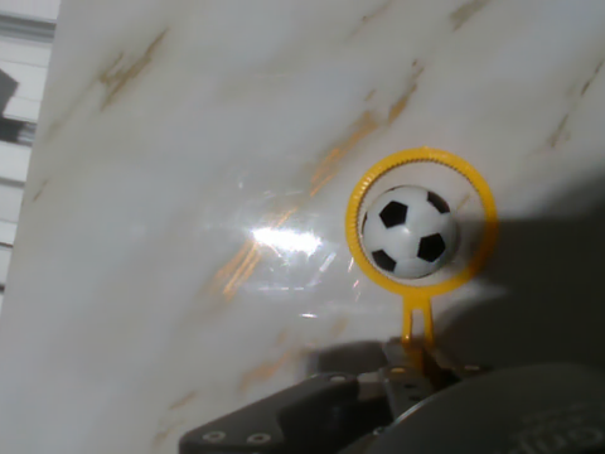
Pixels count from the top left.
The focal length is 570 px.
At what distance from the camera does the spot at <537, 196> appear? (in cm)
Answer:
It's roughly 22.6 centimeters from the lens.
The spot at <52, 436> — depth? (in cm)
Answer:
Looks like 24.3 centimeters.
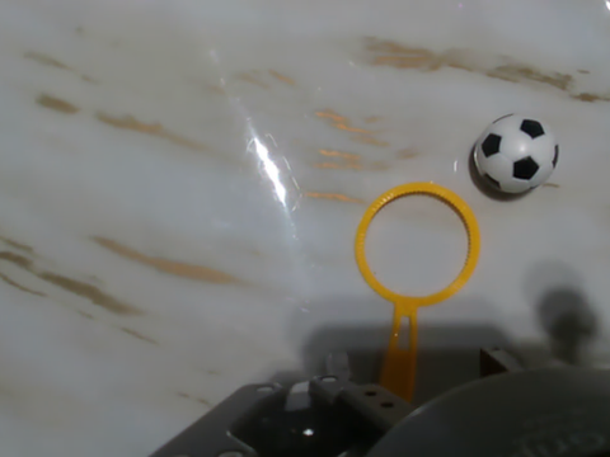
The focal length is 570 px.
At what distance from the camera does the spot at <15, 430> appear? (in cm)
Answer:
It's roughly 27.1 centimeters from the lens.
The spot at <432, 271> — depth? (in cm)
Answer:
Looks like 27.6 centimeters.
